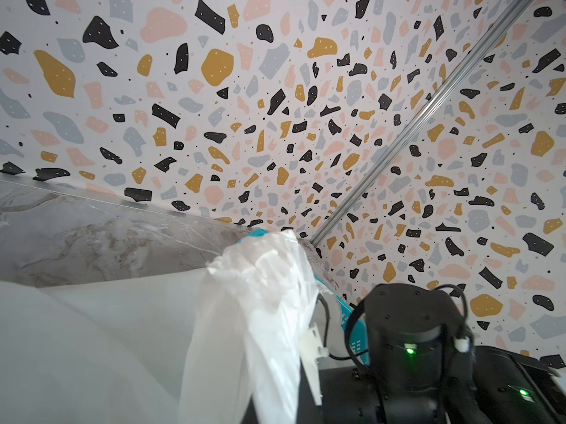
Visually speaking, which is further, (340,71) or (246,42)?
(340,71)

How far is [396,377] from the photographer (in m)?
0.17

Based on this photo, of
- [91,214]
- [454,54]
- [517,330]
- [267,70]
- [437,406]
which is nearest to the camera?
[437,406]

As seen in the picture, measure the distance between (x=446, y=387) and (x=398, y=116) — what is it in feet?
2.48

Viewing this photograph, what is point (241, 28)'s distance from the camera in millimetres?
454

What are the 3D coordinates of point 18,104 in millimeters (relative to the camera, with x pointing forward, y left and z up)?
(388, 419, 160)

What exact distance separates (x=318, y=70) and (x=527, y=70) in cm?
56.9

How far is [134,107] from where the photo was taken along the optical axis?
458 mm

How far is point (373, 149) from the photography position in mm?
814

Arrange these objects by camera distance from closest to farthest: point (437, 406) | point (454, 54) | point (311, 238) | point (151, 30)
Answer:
point (437, 406) → point (151, 30) → point (454, 54) → point (311, 238)

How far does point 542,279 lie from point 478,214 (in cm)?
19.6

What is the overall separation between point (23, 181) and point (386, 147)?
93.1cm

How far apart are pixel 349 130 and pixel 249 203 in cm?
36.6

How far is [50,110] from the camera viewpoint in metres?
0.41

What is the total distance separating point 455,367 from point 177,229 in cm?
55.1

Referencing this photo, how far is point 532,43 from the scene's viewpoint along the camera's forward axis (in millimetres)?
640

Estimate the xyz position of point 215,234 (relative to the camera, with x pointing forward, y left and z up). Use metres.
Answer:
(0.631, 0.180, -0.059)

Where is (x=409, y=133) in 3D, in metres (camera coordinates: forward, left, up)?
(0.804, -0.424, 0.243)

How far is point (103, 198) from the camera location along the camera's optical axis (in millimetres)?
513

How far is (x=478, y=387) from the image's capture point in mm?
186

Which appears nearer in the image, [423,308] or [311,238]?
[423,308]

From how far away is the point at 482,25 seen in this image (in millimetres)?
674

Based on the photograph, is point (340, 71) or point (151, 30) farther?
point (340, 71)
